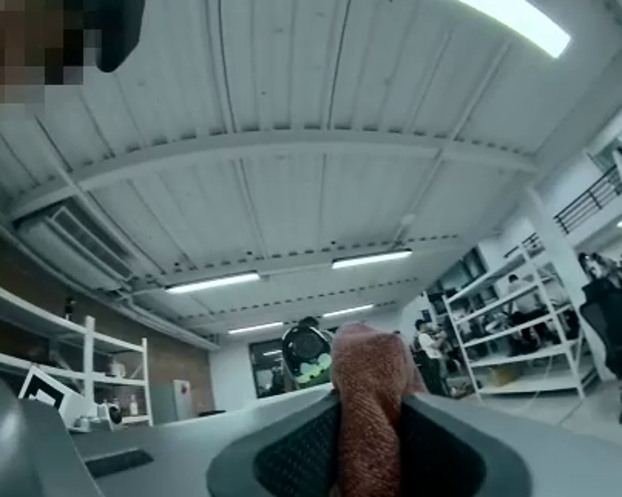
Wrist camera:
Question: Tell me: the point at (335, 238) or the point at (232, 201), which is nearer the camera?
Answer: The point at (232, 201)

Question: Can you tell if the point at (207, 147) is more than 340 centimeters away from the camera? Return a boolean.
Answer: False

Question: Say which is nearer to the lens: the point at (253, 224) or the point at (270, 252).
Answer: The point at (253, 224)

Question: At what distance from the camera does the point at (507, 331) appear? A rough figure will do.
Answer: 222 centimeters

